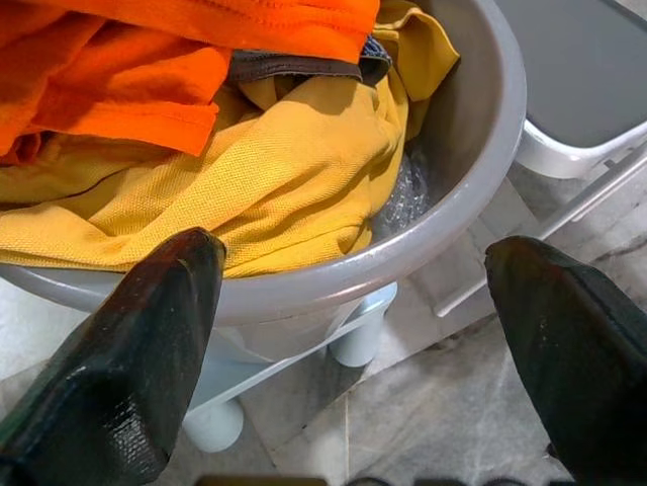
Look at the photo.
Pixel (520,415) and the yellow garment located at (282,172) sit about 71.9 centimeters from each other.
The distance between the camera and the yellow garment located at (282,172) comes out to 16.7 centimeters.
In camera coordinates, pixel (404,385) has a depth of 70.8 centimeters.
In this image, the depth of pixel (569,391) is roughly 7.2 centimeters.
